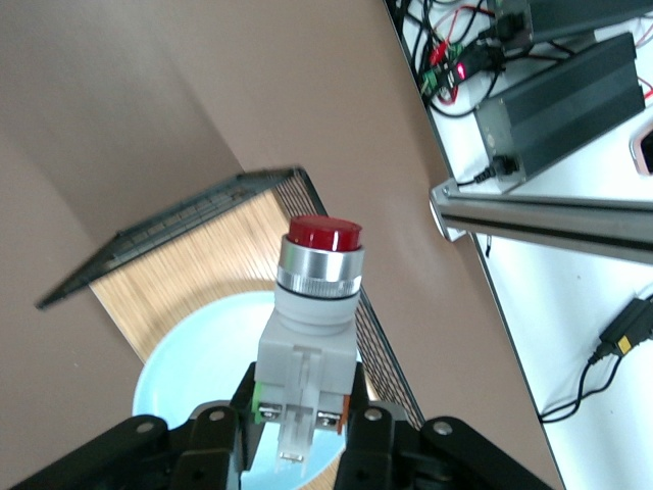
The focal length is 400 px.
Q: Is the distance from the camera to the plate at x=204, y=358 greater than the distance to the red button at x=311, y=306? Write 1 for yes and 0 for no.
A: 1
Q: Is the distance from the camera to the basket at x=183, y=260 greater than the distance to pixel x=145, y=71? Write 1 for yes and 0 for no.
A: 0
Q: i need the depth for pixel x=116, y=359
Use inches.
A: Approx. 17.5in.
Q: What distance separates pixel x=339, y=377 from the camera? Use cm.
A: Approx. 11.9cm.
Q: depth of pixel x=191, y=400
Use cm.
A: Approx. 31.7cm.
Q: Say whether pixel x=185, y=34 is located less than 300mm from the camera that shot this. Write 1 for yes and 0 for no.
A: 0
